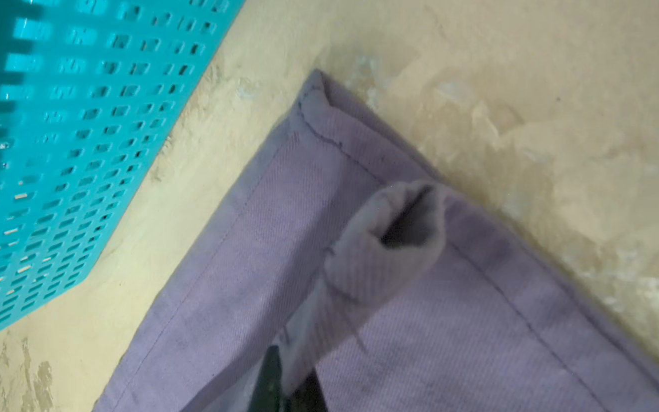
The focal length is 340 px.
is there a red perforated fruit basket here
nope
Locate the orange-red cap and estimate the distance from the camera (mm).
no orange-red cap in this image
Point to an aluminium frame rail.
not visible
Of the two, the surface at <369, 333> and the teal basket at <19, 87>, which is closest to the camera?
teal basket at <19, 87>
